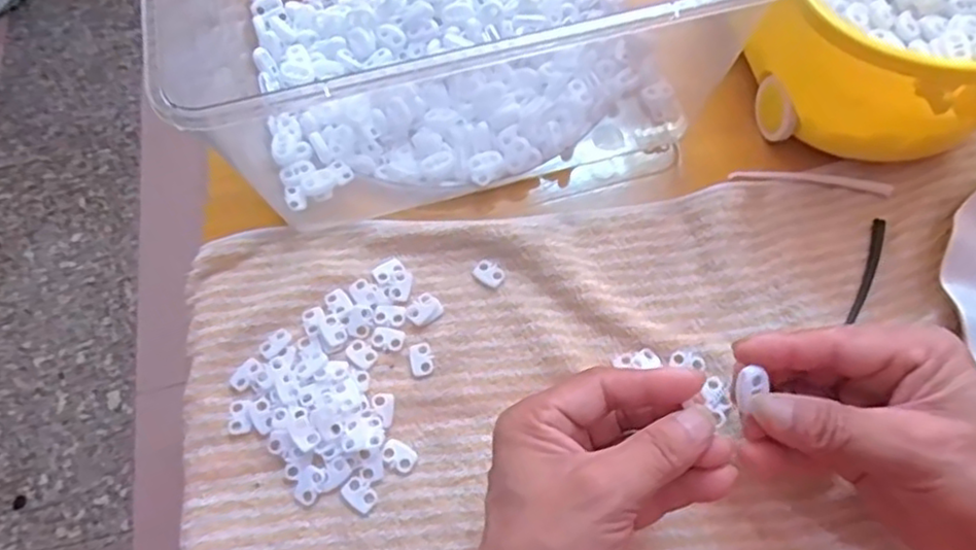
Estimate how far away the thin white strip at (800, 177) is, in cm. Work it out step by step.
Edges: (733, 172), (894, 188)
Physical size ~ 9.9 cm
Size in the image = sqrt((894 - 733)**2 + (188 - 172)**2) = 162 px
Focal length ~ 680 px
Distance from the camera = focal length * physical size / size in the image = 680 * 9.9 / 162 = 41.6 cm
